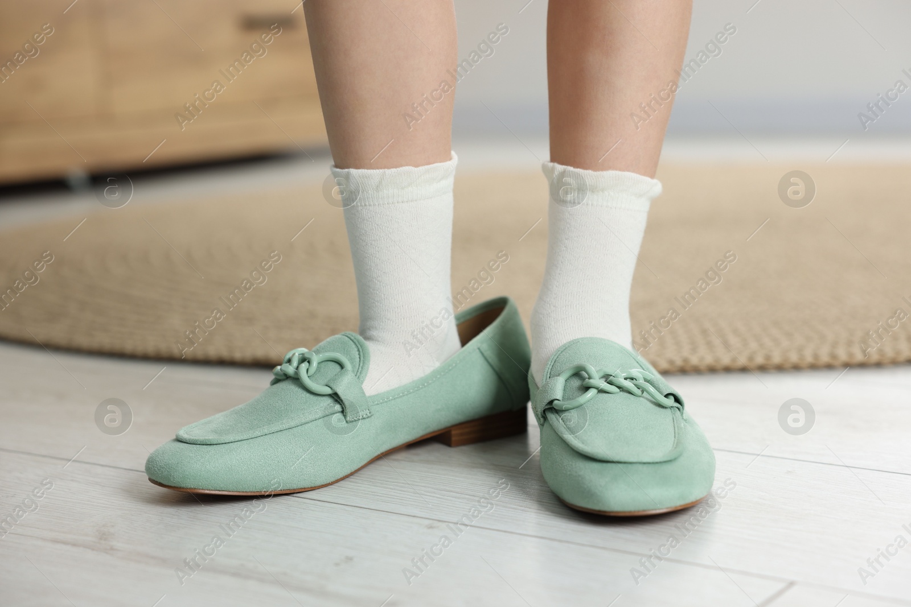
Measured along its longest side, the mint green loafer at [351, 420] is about 22.5 centimetres.
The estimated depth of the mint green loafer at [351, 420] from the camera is 70.9 centimetres.
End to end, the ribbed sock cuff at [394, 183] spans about 6.8 centimetres.
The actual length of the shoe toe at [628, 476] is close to 8.7 centimetres.
